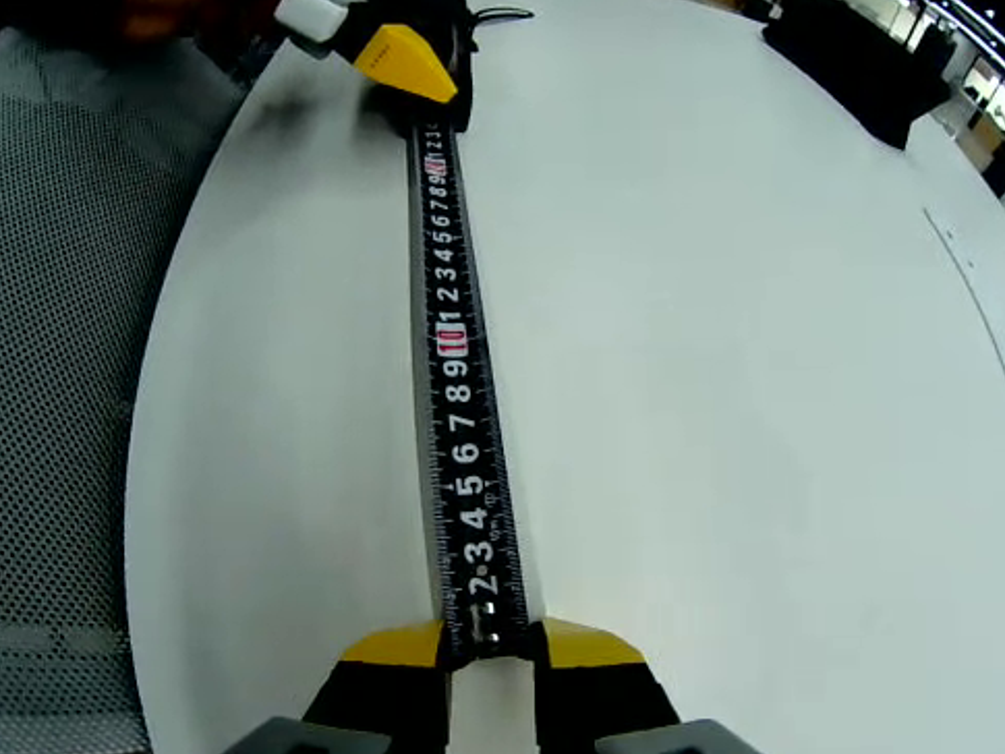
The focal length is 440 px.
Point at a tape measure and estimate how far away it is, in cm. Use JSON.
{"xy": [473, 539], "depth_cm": 12.2}
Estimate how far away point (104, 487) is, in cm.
14.7
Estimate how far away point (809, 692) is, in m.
0.11
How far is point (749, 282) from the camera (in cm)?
16.9
